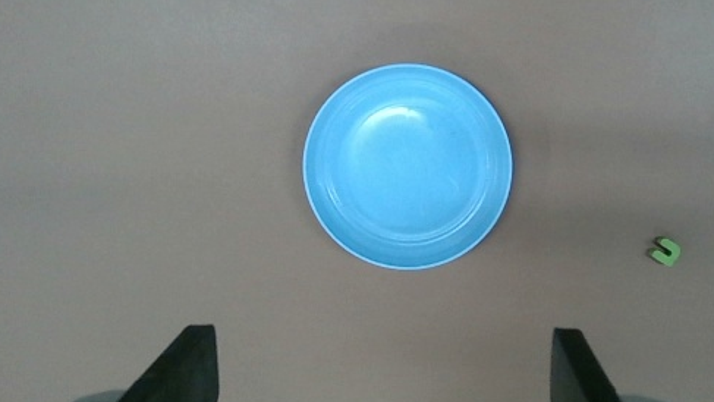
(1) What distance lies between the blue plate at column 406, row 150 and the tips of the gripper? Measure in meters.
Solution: 0.401
